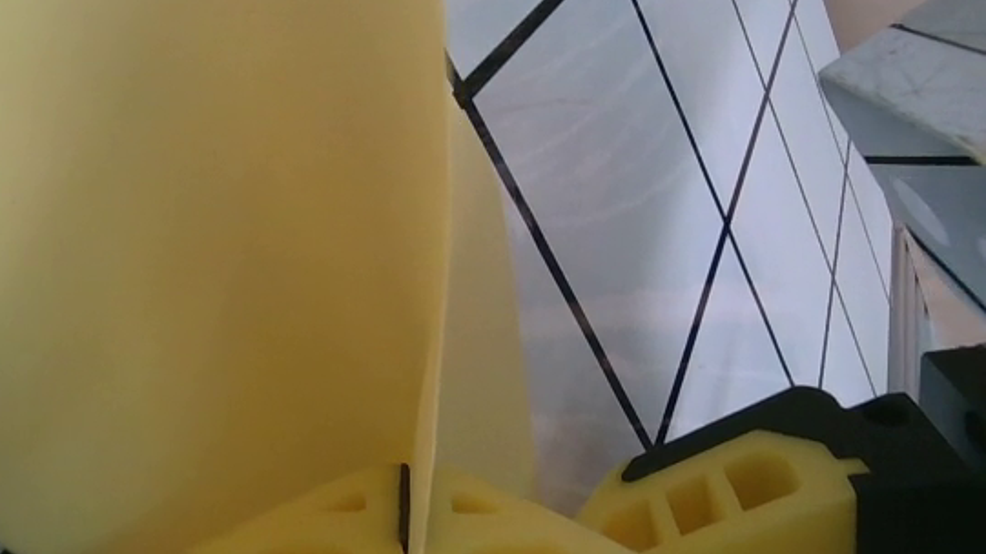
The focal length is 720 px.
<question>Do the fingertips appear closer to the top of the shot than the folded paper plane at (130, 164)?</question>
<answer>No</answer>
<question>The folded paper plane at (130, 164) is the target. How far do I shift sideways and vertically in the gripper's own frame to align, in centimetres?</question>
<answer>3 centimetres to the left and 4 centimetres up</answer>
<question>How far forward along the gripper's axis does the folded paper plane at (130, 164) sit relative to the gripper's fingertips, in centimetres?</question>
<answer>Roughly 1 centimetre</answer>
